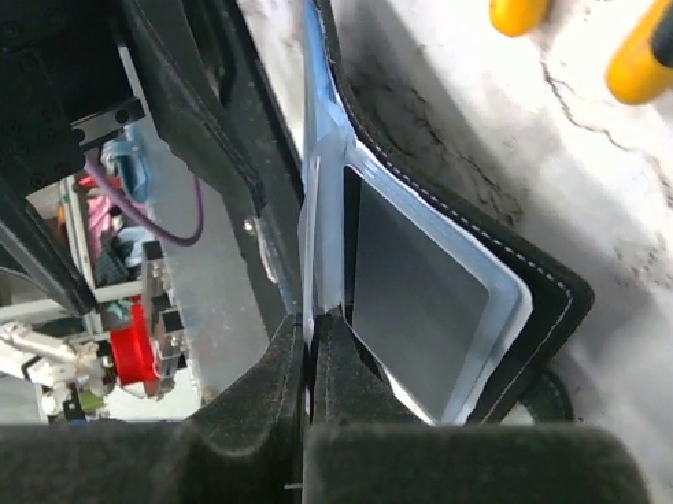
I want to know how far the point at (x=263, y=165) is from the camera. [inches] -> 13.5
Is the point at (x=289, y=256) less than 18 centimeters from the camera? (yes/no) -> No
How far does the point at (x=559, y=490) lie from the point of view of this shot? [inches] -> 1.2
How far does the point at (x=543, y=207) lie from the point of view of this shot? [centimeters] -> 14.4
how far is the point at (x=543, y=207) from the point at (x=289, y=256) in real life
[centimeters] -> 20.7
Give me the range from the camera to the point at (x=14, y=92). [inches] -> 7.4
